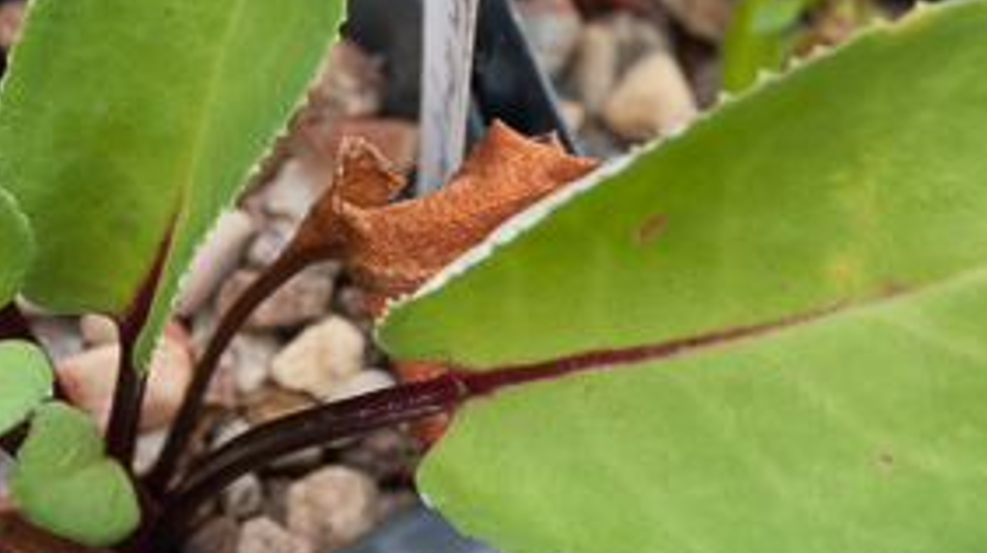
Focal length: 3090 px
Tell me the width of the brown stem near x=316, y=435 in the real world.
2 mm
